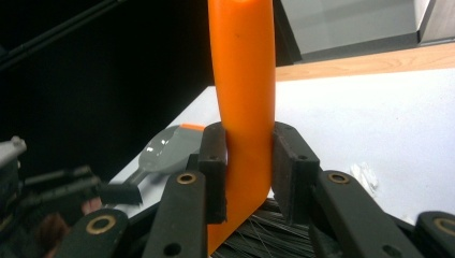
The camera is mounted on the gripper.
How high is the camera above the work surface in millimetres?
225
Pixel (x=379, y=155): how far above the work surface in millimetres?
0
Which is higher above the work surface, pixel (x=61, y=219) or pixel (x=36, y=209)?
pixel (x=36, y=209)
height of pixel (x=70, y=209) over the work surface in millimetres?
134
